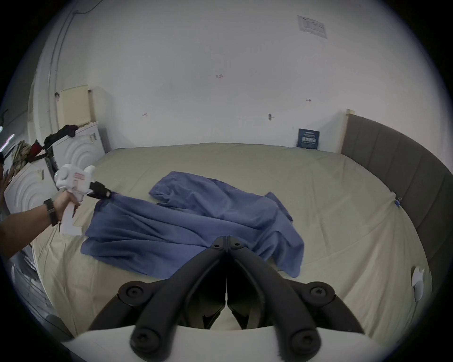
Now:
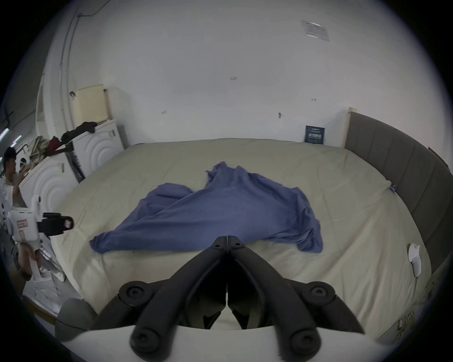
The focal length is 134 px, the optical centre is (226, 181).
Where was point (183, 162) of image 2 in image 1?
[155, 171]
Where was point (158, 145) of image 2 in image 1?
[137, 150]
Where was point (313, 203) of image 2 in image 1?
[308, 231]
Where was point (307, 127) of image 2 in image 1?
[300, 130]
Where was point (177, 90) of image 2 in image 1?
[158, 90]
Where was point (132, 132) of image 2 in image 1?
[115, 135]
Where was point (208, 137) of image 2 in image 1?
[190, 142]
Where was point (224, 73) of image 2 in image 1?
[208, 71]
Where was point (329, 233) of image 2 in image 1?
[325, 273]
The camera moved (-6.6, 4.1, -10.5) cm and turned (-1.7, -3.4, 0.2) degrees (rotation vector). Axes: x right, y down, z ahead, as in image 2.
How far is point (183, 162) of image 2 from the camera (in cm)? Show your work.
Same point in image 1: (155, 171)
Lens distortion: too large to triangulate
Estimated depth ≈ 67.6 cm
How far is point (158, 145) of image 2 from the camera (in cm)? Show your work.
Same point in image 1: (137, 150)
Lens distortion: too large to triangulate
Estimated depth ≈ 99.7 cm
